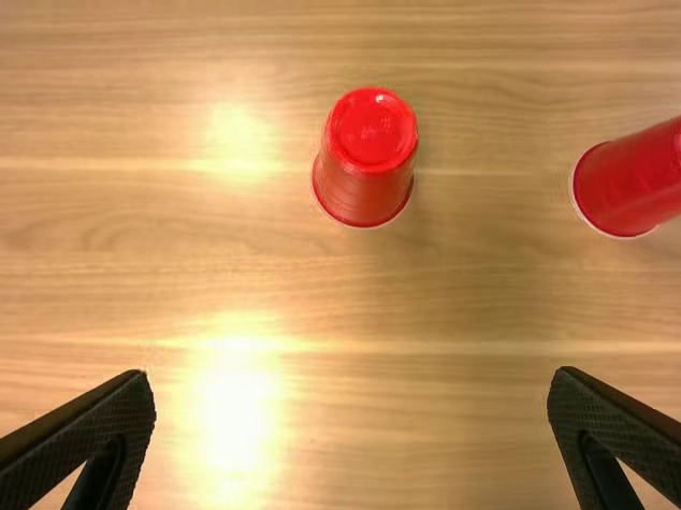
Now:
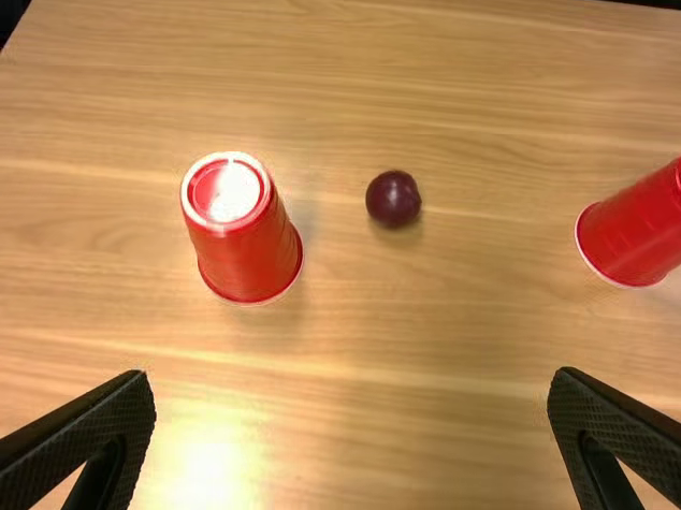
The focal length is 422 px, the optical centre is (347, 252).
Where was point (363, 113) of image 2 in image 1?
[342, 60]
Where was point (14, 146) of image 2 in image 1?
out of view
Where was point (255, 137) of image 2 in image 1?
[227, 105]
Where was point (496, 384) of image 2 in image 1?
[487, 345]
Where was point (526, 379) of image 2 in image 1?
[519, 338]
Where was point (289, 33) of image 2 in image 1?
out of view
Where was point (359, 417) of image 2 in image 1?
[361, 385]
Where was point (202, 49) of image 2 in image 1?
out of view
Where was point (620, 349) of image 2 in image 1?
[606, 300]
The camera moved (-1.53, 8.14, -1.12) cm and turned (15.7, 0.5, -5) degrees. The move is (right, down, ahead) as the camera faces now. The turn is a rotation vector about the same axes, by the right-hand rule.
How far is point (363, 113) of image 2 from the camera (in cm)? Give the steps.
Match in image 1: (342, 60)
Lens distortion: small
Without the rotation = (342, 60) rotated by (-15.7, -0.5, 5) degrees = (349, 187)
Parallax in y = 187 - 113 = 74 px
Pixels from centre = 187 - 252 = -65 px
Depth = (focal length * move down - pixels from centre * move ahead) / parallax = (422 * 8.14 - (-65) * (-1.12)) / 74 = (3435.08 - 72.8) / 74 = 3362.28 / 74 = 45.4 cm
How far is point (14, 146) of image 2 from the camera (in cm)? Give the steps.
Match in image 1: out of view, so can't triangulate
Depth ≈ 41.1 cm
